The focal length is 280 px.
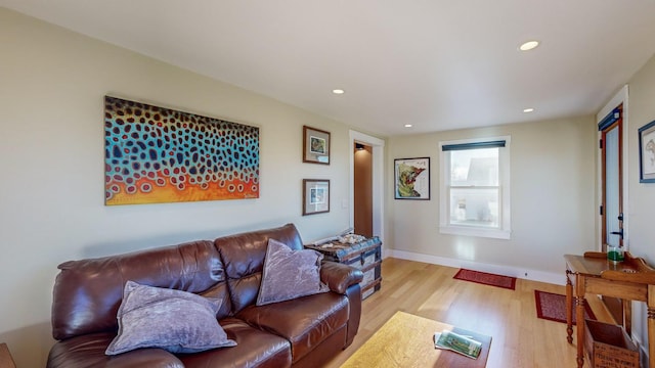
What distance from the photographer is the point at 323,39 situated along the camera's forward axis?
73.2 inches

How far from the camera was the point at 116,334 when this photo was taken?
1.54 m

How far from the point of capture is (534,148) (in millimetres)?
4117

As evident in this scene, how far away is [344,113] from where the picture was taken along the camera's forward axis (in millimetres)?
3738

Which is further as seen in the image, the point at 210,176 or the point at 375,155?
the point at 375,155

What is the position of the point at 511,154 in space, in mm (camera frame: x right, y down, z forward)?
(2765, -439, 4281)

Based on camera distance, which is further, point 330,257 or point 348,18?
point 330,257

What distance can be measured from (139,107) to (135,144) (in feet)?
0.87

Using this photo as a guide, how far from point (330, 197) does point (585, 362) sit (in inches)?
114

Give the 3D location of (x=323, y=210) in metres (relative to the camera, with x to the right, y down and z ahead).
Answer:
(-0.05, 0.35, 3.79)

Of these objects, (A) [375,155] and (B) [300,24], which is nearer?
(B) [300,24]

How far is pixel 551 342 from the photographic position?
2502 mm

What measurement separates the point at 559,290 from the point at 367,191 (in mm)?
3052

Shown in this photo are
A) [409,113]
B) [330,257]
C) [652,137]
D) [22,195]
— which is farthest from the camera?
[409,113]

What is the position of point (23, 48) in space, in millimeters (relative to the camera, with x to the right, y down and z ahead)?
(-1714, -763, 1602)

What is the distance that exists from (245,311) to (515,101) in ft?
11.2

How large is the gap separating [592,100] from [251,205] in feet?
12.6

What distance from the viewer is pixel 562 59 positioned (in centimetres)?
211

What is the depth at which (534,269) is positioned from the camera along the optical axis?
13.5ft

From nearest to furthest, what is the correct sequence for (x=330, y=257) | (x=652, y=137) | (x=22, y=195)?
(x=22, y=195) → (x=652, y=137) → (x=330, y=257)

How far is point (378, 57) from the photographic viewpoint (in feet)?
6.91

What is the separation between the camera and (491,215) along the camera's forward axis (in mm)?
4508

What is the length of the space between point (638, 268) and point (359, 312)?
2.11 metres
